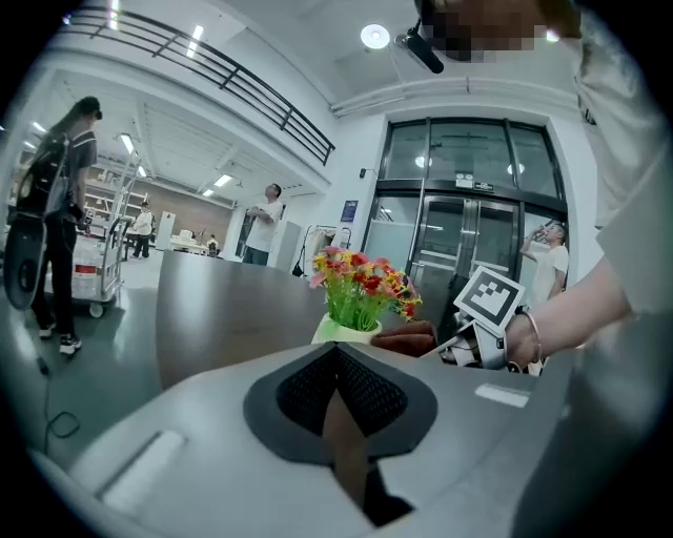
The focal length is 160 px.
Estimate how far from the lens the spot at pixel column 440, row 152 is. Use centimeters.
236.7

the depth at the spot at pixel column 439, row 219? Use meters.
2.325

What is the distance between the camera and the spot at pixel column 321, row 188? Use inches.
124.3

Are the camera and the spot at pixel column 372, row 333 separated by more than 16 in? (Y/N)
N.

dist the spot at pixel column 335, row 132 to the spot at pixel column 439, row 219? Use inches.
125.2

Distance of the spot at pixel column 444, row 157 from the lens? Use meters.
2.322

